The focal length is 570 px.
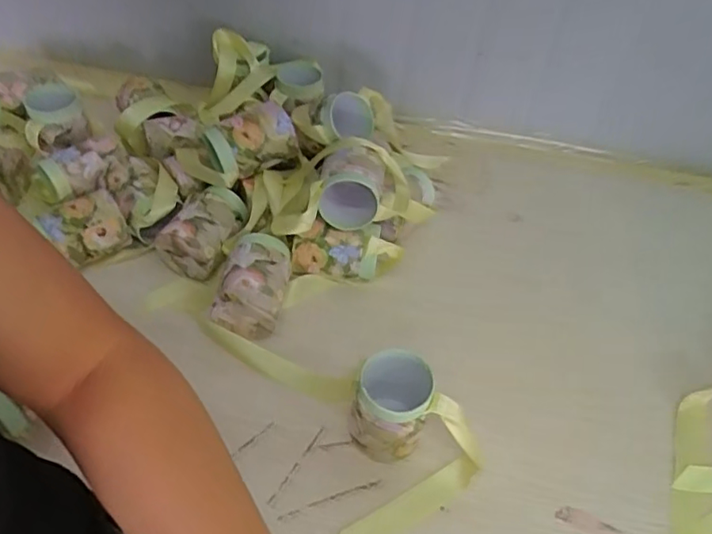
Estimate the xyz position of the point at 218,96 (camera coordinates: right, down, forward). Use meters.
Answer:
(-0.206, -0.255, 0.854)

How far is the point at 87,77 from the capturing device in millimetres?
889

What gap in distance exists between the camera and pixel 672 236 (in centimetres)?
79.1

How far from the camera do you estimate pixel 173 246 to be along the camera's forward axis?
64.3 centimetres

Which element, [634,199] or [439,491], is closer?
[439,491]

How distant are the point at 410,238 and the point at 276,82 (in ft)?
0.956

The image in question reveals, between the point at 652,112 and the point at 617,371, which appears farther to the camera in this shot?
the point at 652,112

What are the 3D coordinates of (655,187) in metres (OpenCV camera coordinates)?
(0.444, -0.118, 0.855)

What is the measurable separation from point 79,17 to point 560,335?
86.8 cm

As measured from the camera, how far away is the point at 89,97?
0.871 meters

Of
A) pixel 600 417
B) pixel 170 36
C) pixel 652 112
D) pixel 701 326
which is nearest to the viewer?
pixel 600 417

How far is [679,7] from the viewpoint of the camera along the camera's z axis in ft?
2.696

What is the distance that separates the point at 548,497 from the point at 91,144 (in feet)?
2.181

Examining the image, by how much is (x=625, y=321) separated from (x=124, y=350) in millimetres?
579

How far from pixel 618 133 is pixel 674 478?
77.8cm

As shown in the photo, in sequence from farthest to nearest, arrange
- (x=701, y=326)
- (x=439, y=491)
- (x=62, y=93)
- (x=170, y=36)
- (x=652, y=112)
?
(x=652, y=112)
(x=170, y=36)
(x=62, y=93)
(x=701, y=326)
(x=439, y=491)

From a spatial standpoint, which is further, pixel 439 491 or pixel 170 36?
pixel 170 36

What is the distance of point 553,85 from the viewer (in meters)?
1.045

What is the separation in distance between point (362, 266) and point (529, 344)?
0.208 metres

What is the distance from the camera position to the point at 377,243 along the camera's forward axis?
0.647 meters

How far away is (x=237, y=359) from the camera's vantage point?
1.985ft

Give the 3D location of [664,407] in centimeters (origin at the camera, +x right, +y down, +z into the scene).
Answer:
(32.6, 14.9, 60.9)

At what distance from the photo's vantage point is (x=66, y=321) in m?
0.275
